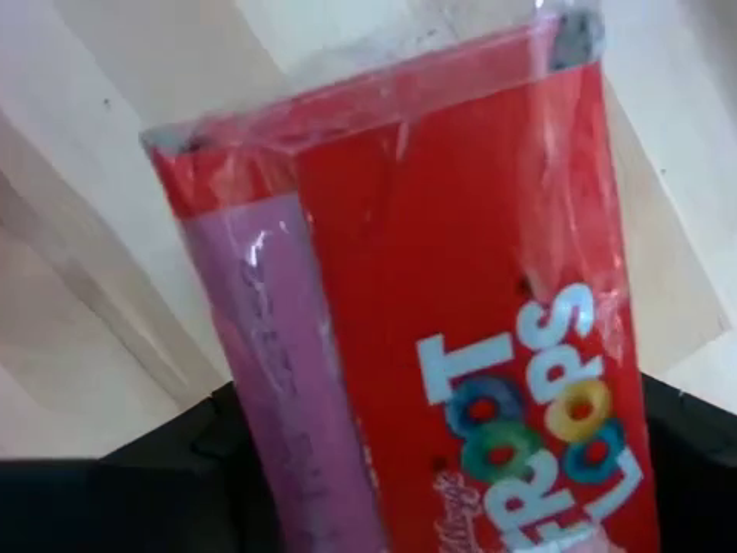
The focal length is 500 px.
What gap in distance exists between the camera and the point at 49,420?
0.18 m

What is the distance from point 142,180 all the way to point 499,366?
0.14 m

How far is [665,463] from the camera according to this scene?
0.06 metres

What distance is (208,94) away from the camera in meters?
0.15

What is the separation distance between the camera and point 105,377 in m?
0.17

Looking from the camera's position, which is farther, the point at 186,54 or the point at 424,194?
the point at 186,54

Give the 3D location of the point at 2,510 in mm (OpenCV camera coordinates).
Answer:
(-27, 17, 38)

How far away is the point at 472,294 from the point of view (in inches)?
2.18

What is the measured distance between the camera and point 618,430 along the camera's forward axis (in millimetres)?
59

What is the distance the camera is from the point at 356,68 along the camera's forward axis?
0.509 ft

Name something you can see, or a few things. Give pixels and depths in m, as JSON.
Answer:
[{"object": "red cereal box", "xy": [442, 307], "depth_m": 0.056}]

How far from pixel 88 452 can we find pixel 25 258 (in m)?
0.07

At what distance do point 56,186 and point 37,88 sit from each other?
0.03 metres

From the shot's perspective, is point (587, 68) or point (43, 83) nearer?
point (587, 68)

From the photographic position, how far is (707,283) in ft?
0.58

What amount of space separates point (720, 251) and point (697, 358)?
0.04 meters

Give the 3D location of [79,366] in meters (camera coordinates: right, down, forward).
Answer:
(-0.098, 0.030, 0.173)
